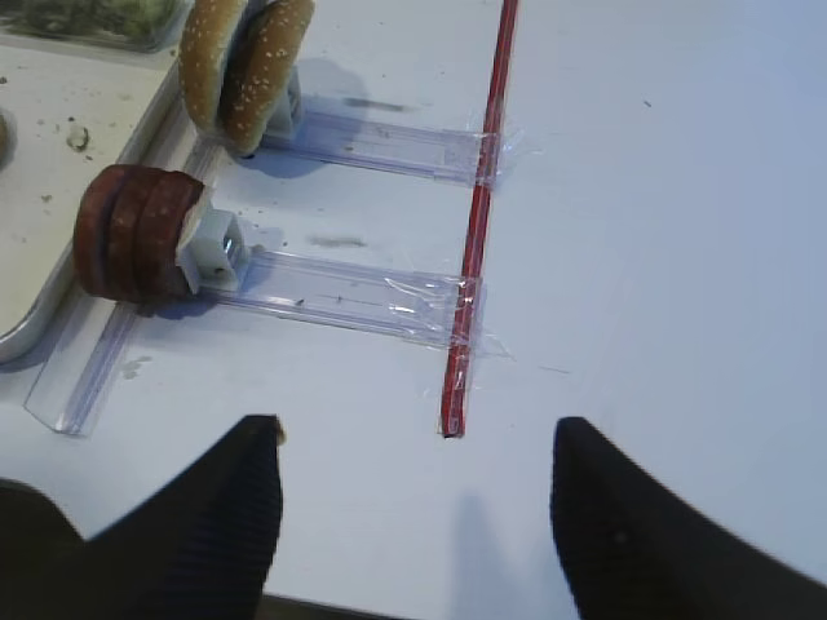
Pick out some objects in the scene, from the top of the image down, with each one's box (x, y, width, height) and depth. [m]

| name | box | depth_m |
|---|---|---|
| red strip | [441, 0, 77, 438] | 0.296 |
| brown sliced bread roll | [220, 0, 94, 156] | 0.307 |
| brown sliced bread roll | [178, 0, 88, 134] | 0.293 |
| white tray | [0, 37, 176, 326] | 0.383 |
| white plastic block | [266, 67, 38, 74] | 0.364 |
| clear plastic strip | [262, 110, 237, 77] | 0.384 |
| brown sliced bread roll | [72, 165, 62, 132] | 0.271 |
| brown sliced bread roll | [107, 167, 58, 135] | 0.274 |
| brown sliced bread roll | [133, 172, 71, 129] | 0.276 |
| white plastic block | [176, 189, 73, 105] | 0.291 |
| clear plastic strip | [26, 251, 450, 184] | 0.326 |

